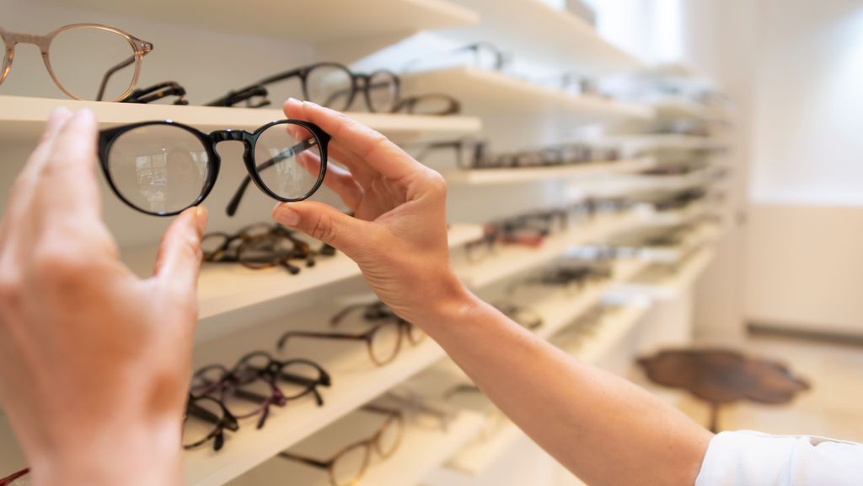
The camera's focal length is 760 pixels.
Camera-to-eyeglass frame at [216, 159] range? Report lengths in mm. Looks like 461 millimetres.
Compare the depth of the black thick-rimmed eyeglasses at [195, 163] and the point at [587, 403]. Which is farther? The point at [587, 403], it's more distant.
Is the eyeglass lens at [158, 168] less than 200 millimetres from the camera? No.
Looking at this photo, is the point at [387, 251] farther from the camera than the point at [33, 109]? Yes.
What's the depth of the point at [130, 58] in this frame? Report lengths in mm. 513 millimetres from the camera.
